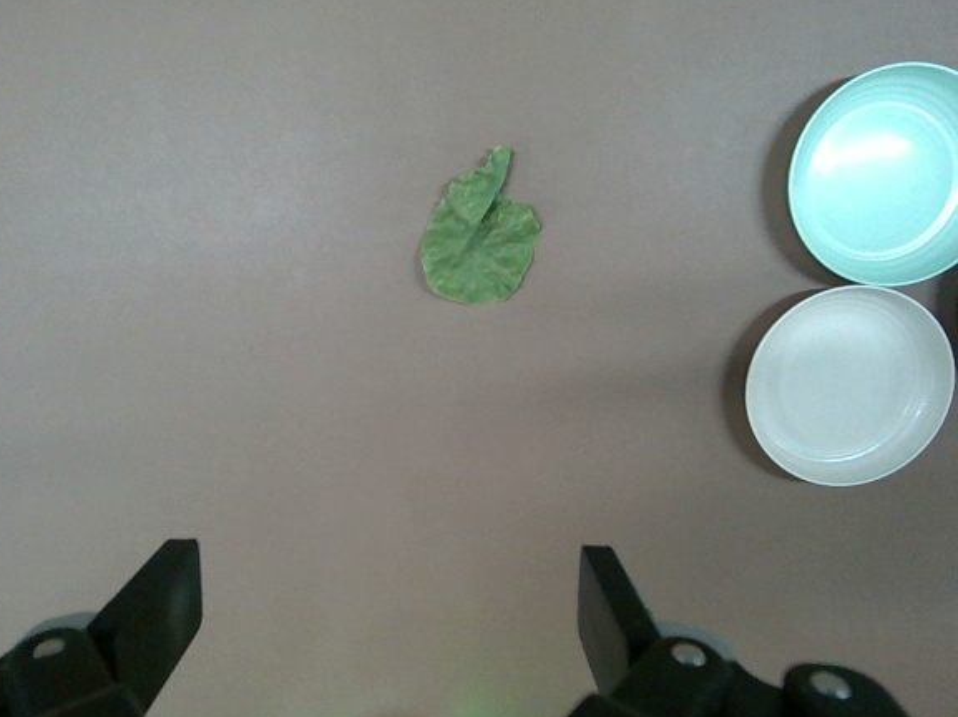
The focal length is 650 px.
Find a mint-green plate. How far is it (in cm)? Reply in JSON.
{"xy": [875, 160], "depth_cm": 59.1}
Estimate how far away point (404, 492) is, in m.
0.66
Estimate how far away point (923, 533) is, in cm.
65.6
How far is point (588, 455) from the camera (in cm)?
64.8
